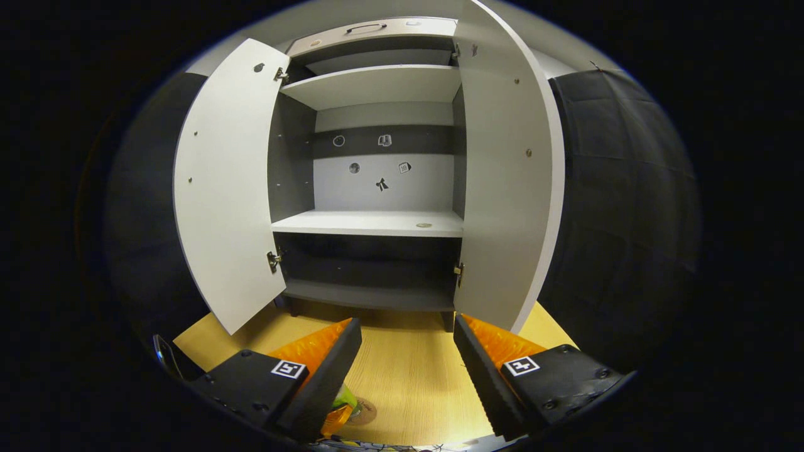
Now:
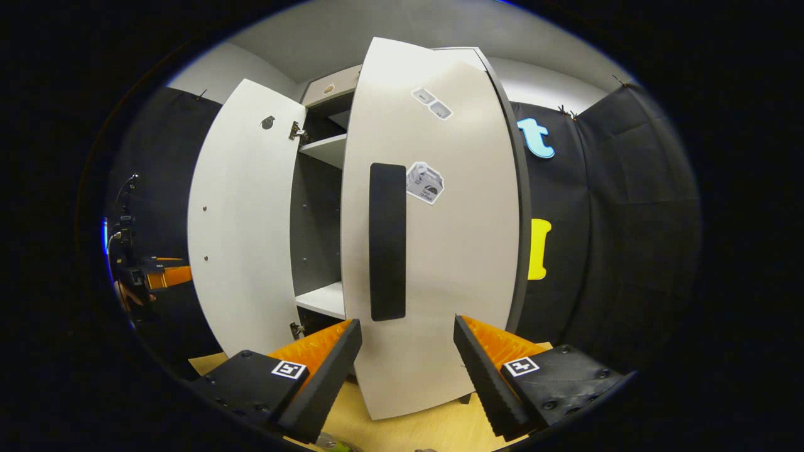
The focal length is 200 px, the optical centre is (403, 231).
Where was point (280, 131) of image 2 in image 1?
[267, 74]
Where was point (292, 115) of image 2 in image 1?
[278, 63]
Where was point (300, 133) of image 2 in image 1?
[283, 76]
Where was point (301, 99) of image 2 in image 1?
[287, 51]
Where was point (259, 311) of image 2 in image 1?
[238, 238]
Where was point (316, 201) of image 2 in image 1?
[290, 134]
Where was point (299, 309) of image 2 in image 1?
[275, 234]
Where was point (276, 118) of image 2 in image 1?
[266, 65]
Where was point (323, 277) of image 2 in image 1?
[294, 206]
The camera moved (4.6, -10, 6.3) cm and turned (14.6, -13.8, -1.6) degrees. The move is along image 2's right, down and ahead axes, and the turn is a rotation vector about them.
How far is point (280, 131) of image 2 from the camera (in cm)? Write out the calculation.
Same point in image 1: (267, 74)
Lens distortion: too large to triangulate
Depth ≈ 36.4 cm
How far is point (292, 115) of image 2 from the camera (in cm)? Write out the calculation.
Same point in image 1: (278, 63)
Lens distortion: too large to triangulate
Depth ≈ 38.4 cm
